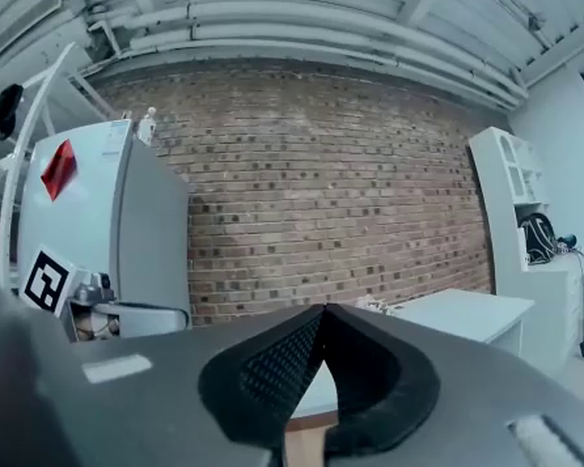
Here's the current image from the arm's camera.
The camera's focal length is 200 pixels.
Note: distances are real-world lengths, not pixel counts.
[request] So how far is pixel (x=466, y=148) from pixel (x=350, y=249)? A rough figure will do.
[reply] That's roughly 144 cm.
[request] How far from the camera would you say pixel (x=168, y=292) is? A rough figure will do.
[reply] Depth: 74 cm.
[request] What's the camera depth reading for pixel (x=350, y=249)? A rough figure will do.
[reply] Estimated at 107 cm.
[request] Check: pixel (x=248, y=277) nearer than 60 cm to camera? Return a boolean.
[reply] False
